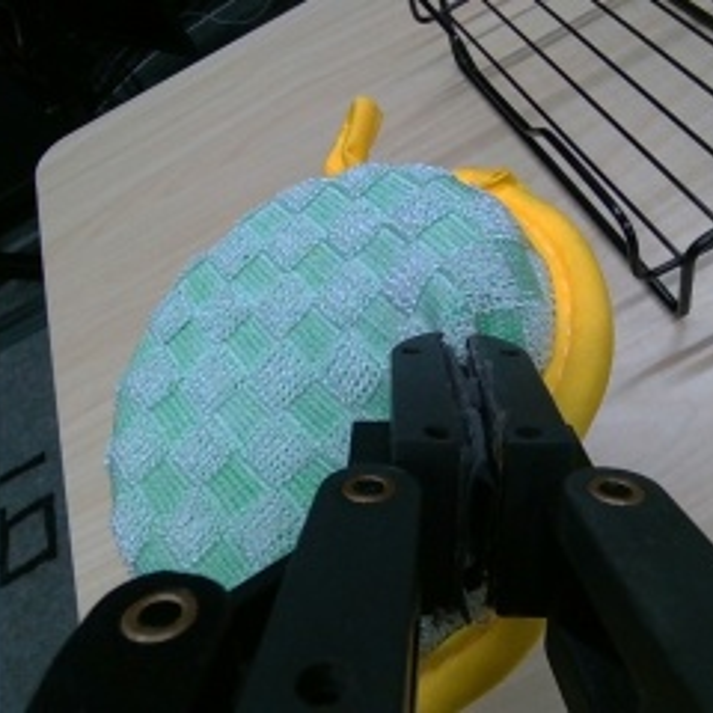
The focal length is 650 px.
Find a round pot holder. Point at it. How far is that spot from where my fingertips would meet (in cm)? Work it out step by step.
Where the fingertips would meet: at (456, 399), depth ≈ 11.4 cm
Round pot holder: at (390, 254), depth ≈ 13.1 cm
Forward = object depth − fingertip depth = 13.1 − 11.4 = 1.7 cm
Right of the fingertips ≈ -1.2 cm
Down from the fingertips ≈ -2.8 cm
Distance = √(forward² + right² + down²) = √(1.7² + (-1.2)² + (-2.8)²) = 3.5 cm
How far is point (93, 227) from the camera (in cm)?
37.5
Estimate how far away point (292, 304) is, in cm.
13.3
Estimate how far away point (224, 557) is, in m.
0.11
